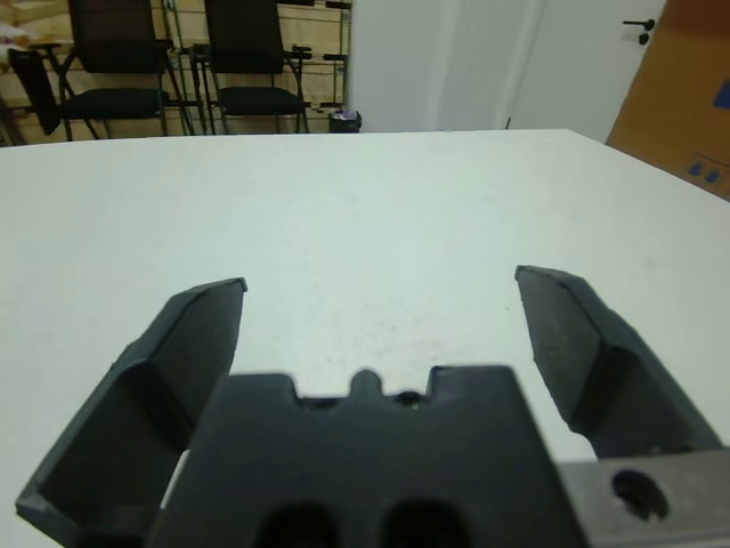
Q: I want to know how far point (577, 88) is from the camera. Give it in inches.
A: The camera is 82.0 in from point (577, 88).
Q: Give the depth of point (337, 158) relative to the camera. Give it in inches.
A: It's 16.3 in away.
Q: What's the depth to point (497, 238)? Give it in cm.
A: Roughly 30.1 cm from the viewpoint.
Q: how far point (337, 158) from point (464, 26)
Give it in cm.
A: I'd say 249.1 cm.
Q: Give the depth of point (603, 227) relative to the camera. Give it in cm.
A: 33.4 cm from the camera.
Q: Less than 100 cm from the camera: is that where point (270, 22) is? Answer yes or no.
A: no
